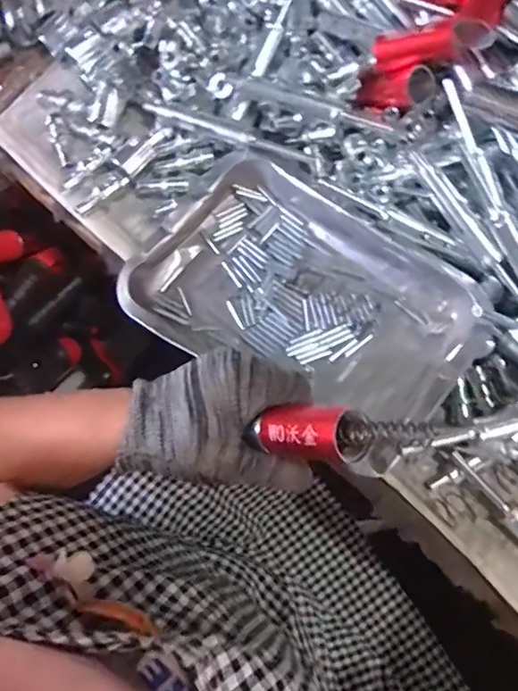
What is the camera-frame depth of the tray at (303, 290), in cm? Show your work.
Edge pixels: (172, 227), (453, 389)
True span across the view ≈ 25.6 cm
Span in pixels = √((453 - 172)² + (389 - 227)²) = 324 px
Focal length ≈ 550 px
Distance = focal length · true span / span in pixels = 550 · 25.6 / 324 = 43.5 cm
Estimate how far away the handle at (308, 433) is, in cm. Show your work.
Edge pixels: (248, 427), (372, 437)
True span across the view ≈ 6.7 cm
Span in pixels = √((372 - 248)² + (437 - 427)²) = 124 px
Distance = focal length · true span / span in pixels = 550 · 6.7 / 124 = 29.7 cm
